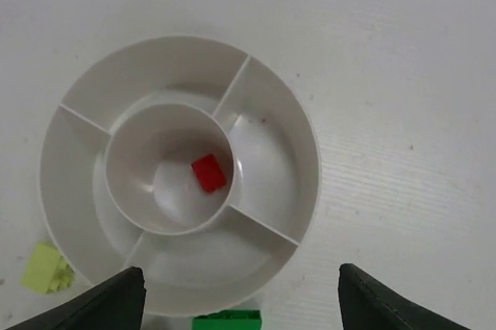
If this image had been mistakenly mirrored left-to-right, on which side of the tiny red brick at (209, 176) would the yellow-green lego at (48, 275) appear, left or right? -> Right.
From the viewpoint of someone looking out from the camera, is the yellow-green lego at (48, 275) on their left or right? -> Left.
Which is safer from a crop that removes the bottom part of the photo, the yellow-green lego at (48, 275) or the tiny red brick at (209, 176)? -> The tiny red brick.
